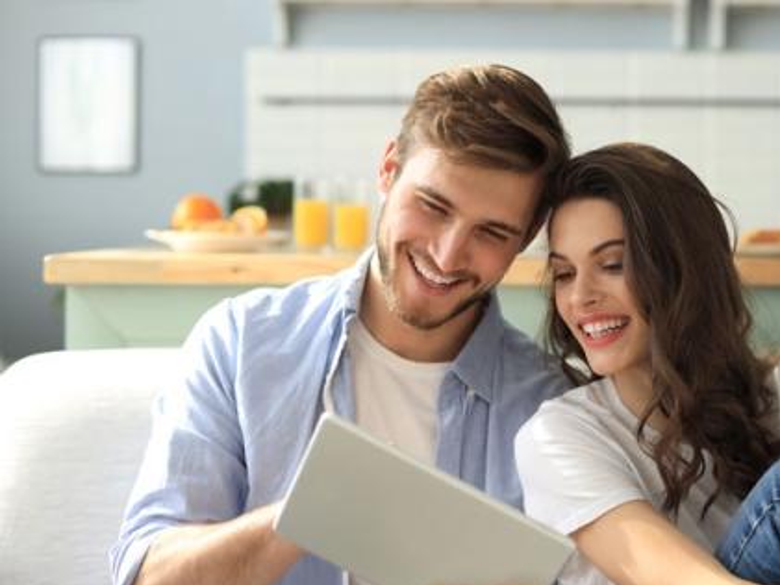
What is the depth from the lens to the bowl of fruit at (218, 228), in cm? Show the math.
Opposite edges: (145, 231), (281, 237)
True span across the view: about 30.5 cm
Span in pixels = sqrt((281 - 145)^2 + (237 - 231)^2) = 136 px
Focal length: about 1600 px
Distance = focal length * true span / span in pixels = 1600 * 30.5 / 136 = 358.8 cm
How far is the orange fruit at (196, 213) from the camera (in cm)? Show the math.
Opposite edges: (171, 215), (223, 215)
True span across the view: about 12.0 cm
Span in pixels = 223 - 171 = 52 px
Distance = focal length * true span / span in pixels = 1600 * 12.0 / 52 = 369.2 cm
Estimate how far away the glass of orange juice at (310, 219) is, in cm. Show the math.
Opposite edges: (310, 180), (309, 251)
True span across the view: about 17.5 cm
Span in pixels = sqrt((310 - 309)^2 + (251 - 180)^2) = 71 px
Distance = focal length * true span / span in pixels = 1600 * 17.5 / 71 = 394.4 cm
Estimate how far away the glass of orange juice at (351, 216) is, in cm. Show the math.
Opposite edges: (355, 181), (348, 252)
True span across the view: about 17.0 cm
Span in pixels = sqrt((355 - 348)^2 + (252 - 181)^2) = 71 px
Distance = focal length * true span / span in pixels = 1600 * 17.0 / 71 = 383.1 cm
